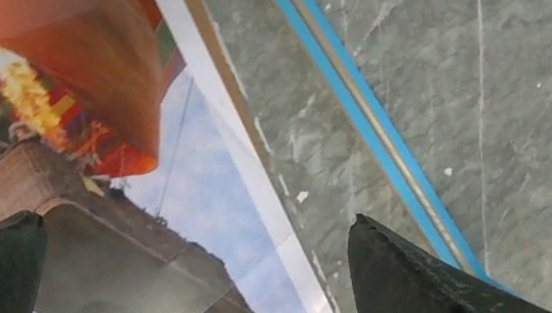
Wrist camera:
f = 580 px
Taking point (169, 70) as the reference, how far behind it is point (434, 211) in depth (cm)? Digits only.
6.3
whats closer to the camera point (353, 212) or point (14, 302)
point (14, 302)
Length of the straight line joining point (353, 212) and point (169, 70) (cm)? Digits only.
16.1
What's the range from the camera to point (241, 237) (cm)? Digits only.
38.3
What's the depth to point (246, 89) (cm)? Digits only.
38.8
What's the camera depth reading for point (168, 116) (cm)? Digits only.
36.8
